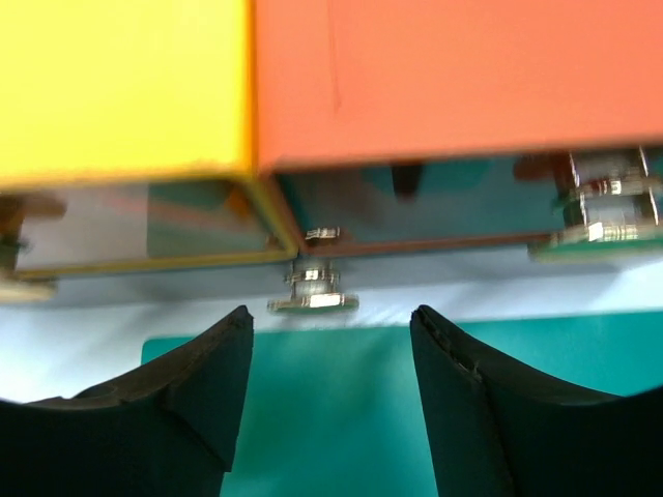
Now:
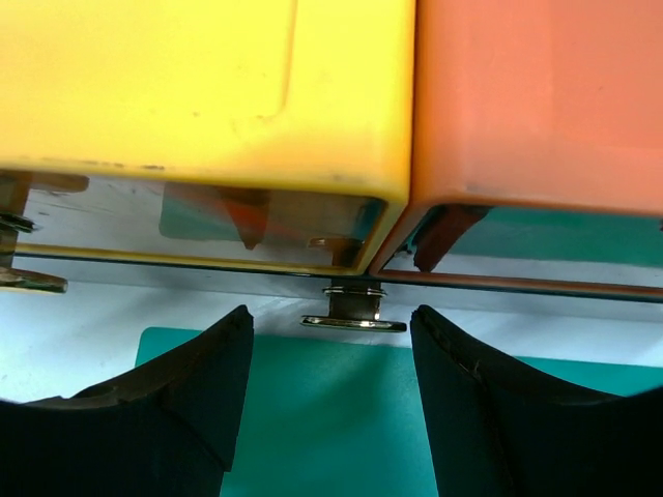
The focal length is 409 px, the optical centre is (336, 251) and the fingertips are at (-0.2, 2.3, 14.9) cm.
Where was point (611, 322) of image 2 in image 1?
[560, 277]
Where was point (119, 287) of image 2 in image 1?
[118, 306]
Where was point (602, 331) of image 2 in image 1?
[553, 287]
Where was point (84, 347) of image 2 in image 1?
[96, 363]
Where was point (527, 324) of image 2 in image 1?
[483, 291]
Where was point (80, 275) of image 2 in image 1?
[81, 299]
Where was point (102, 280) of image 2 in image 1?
[102, 300]
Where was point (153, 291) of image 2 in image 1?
[148, 307]
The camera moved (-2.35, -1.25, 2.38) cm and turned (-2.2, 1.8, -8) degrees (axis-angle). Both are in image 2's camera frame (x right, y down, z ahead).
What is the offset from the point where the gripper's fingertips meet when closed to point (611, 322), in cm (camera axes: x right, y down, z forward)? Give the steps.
In image 1: (560, 277)
Lens distortion: small
With the camera's turn undone = (560, 277) rotated by (2.2, -1.8, 8) degrees = (538, 290)
Disparity in x = 538 - 611 = -73 px
Pixels from centre = 538 - 336 = 202 px
Depth = (focal length · move right - pixels from centre · move ahead) / disparity = (409 · (-2.35) - 202 · 2.38) / (-73) = (-961.15 - 480.76) / (-73) = -1441.91 / (-73) = 19.8 cm
Right of the camera ≈ 13.6 cm
Down from the camera ≈ 3.5 cm
Offset = (right, down, depth) - fingertips = (13.6, 3.5, 19.8) - (-0.2, 2.3, 14.9) = (13.8, 1.2, 4.9) cm
If I closed now, would that point be between the fingertips? no
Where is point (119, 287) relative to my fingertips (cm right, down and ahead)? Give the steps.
In image 1: (118, 306)
Lens distortion: small
With the camera's turn undone = (118, 306) rotated by (2.2, -1.8, 8) degrees = (97, 259)
Disparity in y = 259 - 287 = -28 px
Pixels from centre = 259 - 251 = 8 px
Depth = (focal length · move down - pixels from centre · move ahead) / disparity = (409 · (-1.25) - 8 · 2.38) / (-28) = (-511.25 - 19.04) / (-28) = -530.29 / (-28) = 18.9 cm
Right of the camera = (x - centre x) · depth / focal length = (119 - 336) · 18.9 / 409 = -10.0 cm
Down from the camera = (y - centre y) · depth / focal length = (287 - 251) · 18.9 / 409 = 1.7 cm
Offset = (right, down, depth) - fingertips = (-10.0, 1.7, 18.9) - (-0.2, 2.3, 14.9) = (-9.8, -0.6, 4.0) cm
If I closed now, would that point be between the fingertips? no
